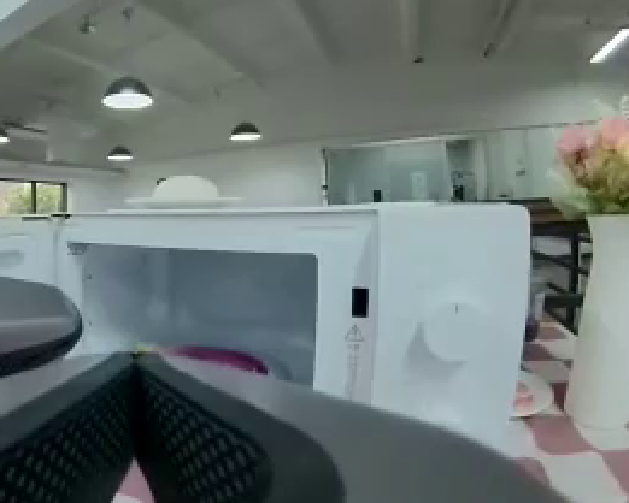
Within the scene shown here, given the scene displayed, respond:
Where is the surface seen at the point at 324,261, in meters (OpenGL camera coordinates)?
(0.007, -0.007, -0.299)

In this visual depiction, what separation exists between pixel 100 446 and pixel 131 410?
1.6cm

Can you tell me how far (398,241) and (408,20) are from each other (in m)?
4.483

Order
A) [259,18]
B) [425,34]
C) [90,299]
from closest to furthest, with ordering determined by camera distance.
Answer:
[90,299] < [259,18] < [425,34]

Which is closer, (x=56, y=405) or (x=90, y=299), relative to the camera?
(x=56, y=405)

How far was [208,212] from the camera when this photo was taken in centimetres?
31.1

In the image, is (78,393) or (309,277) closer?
(78,393)

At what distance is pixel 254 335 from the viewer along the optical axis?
1.945ft

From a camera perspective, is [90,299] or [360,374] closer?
[360,374]

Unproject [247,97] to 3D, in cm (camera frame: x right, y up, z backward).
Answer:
(-87.0, 225.4, -508.5)

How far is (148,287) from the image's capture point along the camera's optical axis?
54.7cm

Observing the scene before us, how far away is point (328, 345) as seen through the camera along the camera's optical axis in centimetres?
30.4

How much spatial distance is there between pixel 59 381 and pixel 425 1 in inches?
176.16

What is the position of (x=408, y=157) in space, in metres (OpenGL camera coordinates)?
(1.374, 1.278, -5.443)

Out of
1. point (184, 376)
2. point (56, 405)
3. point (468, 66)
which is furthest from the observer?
point (468, 66)

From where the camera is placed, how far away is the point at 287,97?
5.114 meters

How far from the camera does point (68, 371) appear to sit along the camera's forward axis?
0.262 ft

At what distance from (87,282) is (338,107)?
5138 mm

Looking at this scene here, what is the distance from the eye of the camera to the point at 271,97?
5.118 metres

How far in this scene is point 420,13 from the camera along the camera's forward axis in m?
3.727

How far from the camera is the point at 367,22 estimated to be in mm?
3846

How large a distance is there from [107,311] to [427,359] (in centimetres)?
40.5

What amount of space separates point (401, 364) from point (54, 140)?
18.228 feet
